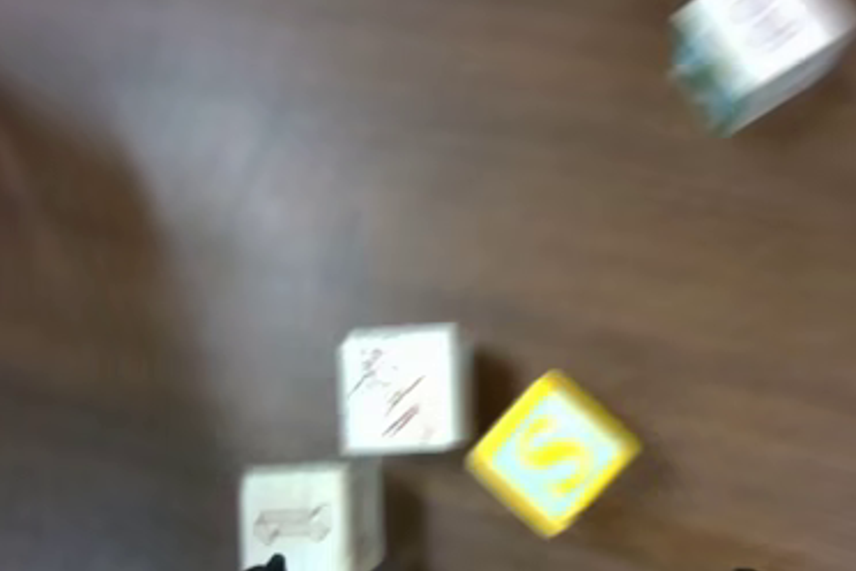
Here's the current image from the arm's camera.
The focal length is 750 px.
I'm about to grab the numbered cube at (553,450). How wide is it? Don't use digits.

three centimetres

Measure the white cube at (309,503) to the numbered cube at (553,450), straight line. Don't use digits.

six centimetres

